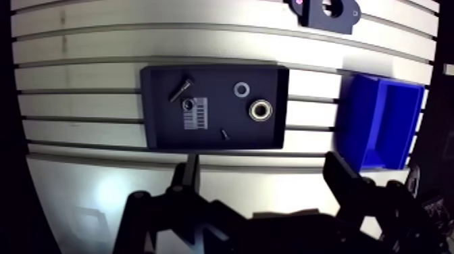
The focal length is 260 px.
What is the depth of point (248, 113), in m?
0.396
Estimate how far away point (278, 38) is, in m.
0.358
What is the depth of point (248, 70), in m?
0.371
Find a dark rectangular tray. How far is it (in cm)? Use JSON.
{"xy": [253, 135], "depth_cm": 40.9}
